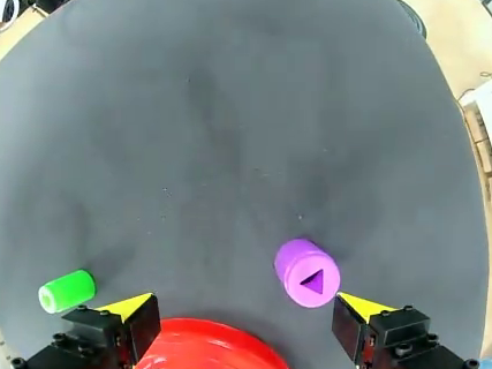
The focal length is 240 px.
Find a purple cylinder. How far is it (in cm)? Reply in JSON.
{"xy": [308, 272], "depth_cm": 12.3}
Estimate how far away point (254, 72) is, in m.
0.173
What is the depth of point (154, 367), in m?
0.152
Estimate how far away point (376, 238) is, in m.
0.170
